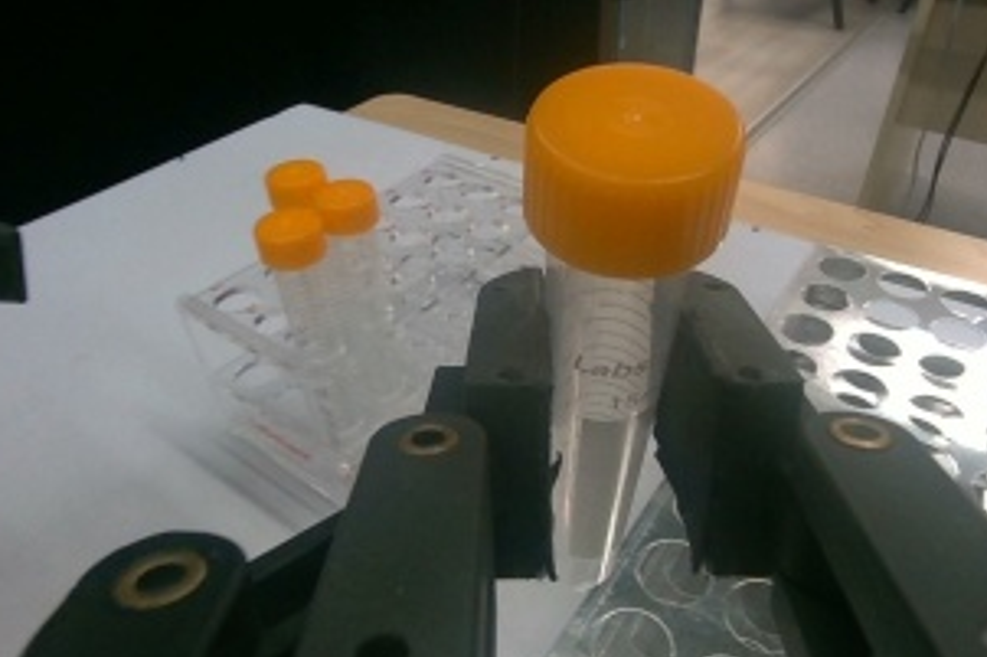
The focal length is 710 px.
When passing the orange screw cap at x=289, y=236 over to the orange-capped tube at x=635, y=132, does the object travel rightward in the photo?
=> yes
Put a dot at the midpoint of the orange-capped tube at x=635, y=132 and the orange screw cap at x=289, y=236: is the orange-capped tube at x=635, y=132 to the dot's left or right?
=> right
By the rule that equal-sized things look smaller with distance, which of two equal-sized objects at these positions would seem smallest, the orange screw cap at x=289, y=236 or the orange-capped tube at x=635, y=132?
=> the orange screw cap
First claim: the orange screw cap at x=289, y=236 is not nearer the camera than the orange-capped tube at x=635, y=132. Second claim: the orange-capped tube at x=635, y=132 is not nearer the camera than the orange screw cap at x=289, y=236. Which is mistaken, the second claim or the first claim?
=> the second claim
